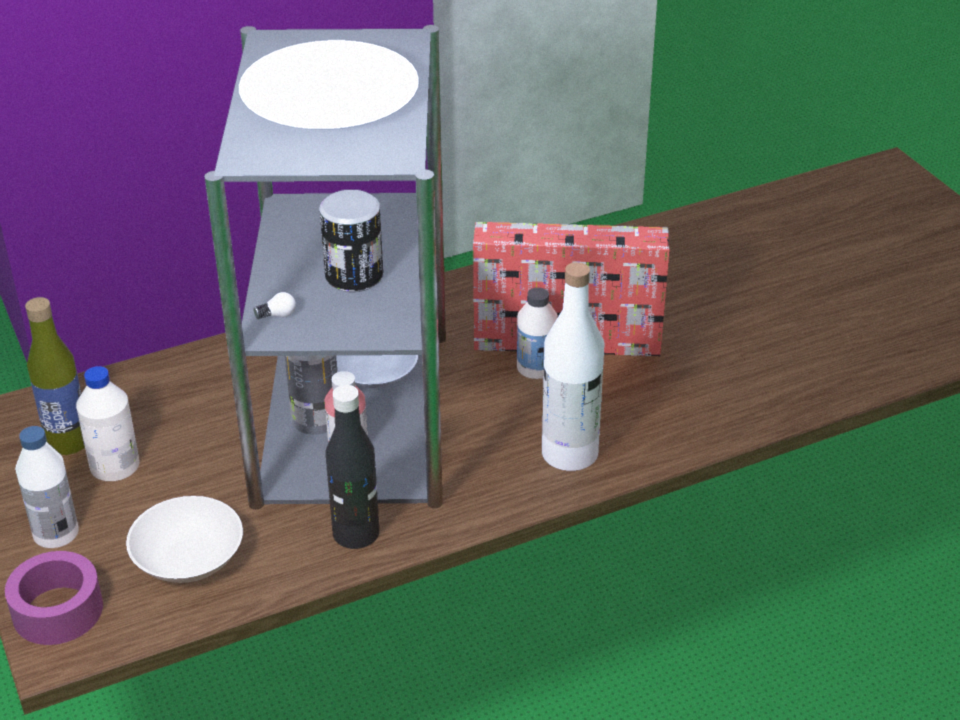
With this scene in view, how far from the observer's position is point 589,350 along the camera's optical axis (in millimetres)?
1982

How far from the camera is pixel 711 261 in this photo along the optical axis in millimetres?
2469

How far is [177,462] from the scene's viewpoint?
83.23 inches

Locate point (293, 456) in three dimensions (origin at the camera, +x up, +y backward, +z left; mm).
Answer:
(-129, -2111, 249)

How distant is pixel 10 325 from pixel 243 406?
1664 mm

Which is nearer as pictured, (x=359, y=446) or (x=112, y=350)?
(x=359, y=446)

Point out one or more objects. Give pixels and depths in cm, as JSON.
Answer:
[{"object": "plate", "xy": [328, 84], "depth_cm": 188.6}]

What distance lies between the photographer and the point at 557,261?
219.1 cm

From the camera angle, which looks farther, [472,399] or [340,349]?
[472,399]

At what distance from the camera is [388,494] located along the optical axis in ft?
6.74

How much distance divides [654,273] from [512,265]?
0.648 feet

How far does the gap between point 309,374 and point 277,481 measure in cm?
14.7

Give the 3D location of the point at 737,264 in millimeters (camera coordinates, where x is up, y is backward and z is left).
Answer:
(149, -2463, -402)

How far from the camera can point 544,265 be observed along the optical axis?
2196 millimetres

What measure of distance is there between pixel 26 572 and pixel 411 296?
1.879ft

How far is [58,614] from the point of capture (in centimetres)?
184.1

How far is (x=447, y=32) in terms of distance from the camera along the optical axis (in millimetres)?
3259
